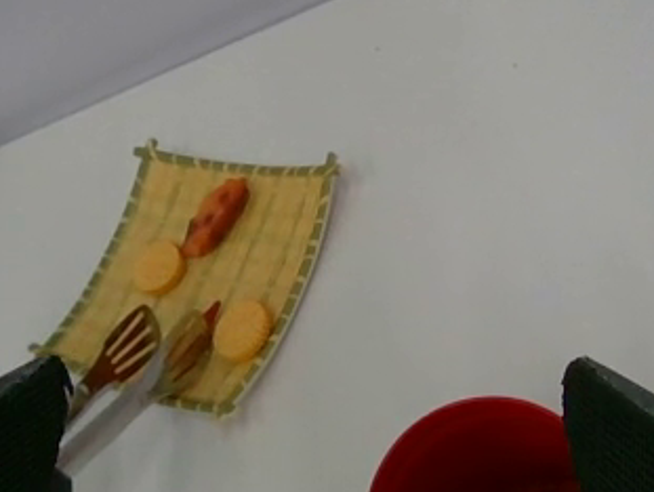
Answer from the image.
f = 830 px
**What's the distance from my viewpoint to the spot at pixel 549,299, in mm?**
Around 522 millimeters.

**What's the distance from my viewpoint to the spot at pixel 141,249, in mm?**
Around 707 millimeters.

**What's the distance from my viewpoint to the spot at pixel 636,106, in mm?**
Around 567 millimeters.

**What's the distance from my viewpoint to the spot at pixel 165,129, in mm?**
Around 791 millimeters.

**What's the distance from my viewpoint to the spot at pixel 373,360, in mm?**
Around 556 millimeters.

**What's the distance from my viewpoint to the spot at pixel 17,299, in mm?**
Around 759 millimeters.

